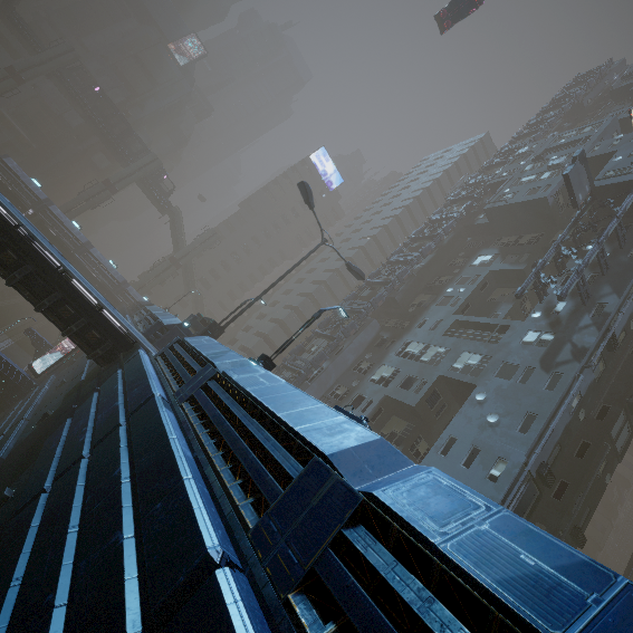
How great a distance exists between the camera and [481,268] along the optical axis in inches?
1257

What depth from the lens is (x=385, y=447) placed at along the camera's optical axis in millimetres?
4879

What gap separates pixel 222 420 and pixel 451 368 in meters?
21.0

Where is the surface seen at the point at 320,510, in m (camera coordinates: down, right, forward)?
(2.06, 0.06, 3.84)

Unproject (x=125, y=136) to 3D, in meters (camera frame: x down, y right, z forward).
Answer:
(-27.82, -29.37, 55.57)

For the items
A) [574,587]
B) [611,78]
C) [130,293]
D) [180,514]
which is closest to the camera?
[574,587]

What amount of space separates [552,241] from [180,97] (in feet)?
238

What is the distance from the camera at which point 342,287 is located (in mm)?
55352

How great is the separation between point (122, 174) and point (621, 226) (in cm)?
6031

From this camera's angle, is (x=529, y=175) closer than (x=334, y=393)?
No

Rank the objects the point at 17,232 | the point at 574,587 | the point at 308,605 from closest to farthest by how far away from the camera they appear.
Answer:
the point at 574,587 < the point at 308,605 < the point at 17,232

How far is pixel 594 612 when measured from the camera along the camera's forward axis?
2353mm

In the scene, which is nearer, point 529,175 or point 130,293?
point 529,175

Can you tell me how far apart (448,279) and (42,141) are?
68.7 m

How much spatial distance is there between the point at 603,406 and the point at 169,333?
2739 centimetres

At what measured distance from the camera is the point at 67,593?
467 cm

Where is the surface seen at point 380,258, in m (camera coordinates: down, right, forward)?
(-9.59, 10.64, 58.44)

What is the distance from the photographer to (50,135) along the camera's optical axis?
60835mm

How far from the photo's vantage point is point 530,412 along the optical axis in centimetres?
1857

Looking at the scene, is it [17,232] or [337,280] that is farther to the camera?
[337,280]

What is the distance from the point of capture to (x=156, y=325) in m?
20.0

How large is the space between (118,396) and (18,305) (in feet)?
212

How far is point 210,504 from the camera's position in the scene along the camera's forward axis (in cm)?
479
